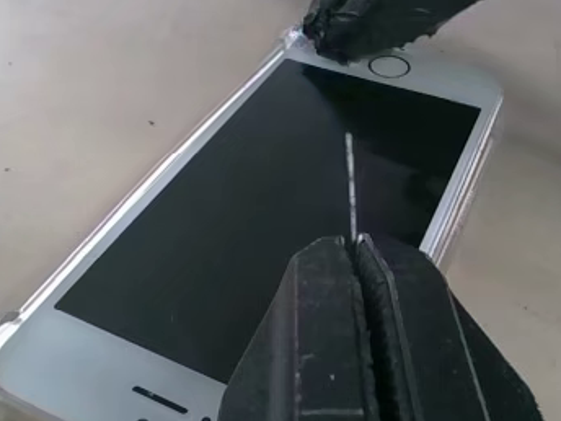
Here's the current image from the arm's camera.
Compare the spot at pixel (242, 230) with the spot at pixel (371, 395): which one is closer to the camera? Answer: spot at pixel (371, 395)
Say whether the spot at pixel (201, 408) is located less than 0.2 m from the camera that shot this. Answer: Yes
i need the depth for the spot at pixel (470, 132)
[meters] Round it. Answer: 0.14
camera to the spot at pixel (5, 292) longer than camera to the spot at pixel (289, 190)? Answer: No
What is the distance between the camera and the spot at pixel (2, 69), in meters? Round it. Answer: 0.15
